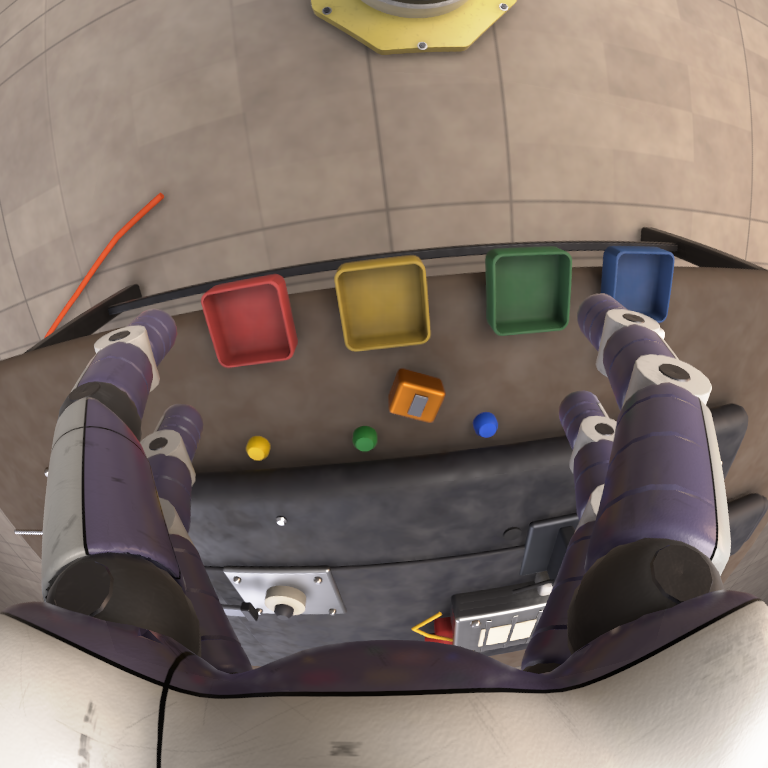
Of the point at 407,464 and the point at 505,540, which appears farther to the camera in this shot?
the point at 505,540

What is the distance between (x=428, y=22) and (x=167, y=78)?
0.76m

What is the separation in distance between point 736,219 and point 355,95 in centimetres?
143.8

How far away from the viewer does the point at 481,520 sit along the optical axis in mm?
452

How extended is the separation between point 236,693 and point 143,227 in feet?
4.40

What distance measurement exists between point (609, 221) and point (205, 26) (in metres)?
1.37

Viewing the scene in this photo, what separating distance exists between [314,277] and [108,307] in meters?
0.63

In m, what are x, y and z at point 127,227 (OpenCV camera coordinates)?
(-0.791, -0.483, 0.981)

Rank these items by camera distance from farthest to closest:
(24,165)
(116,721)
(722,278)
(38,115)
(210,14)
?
(24,165) > (38,115) > (210,14) > (722,278) > (116,721)

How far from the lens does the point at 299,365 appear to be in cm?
41.0

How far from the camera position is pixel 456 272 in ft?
3.73

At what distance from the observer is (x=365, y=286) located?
367mm

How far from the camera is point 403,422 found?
44.8 centimetres

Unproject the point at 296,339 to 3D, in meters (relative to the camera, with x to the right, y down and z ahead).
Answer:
(-0.087, -0.044, 0.385)

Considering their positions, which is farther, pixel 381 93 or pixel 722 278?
pixel 381 93

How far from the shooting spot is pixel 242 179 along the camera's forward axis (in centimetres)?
97.9

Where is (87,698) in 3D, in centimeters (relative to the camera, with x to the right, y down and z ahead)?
(-3.4, 3.6, 2.6)

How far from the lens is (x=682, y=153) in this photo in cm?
90.6

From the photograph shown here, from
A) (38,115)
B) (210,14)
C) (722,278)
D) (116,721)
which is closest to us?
(116,721)

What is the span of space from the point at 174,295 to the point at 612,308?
1040 mm

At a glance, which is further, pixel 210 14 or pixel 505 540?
pixel 210 14

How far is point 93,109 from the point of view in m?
0.80

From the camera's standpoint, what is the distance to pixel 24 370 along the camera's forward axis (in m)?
0.40
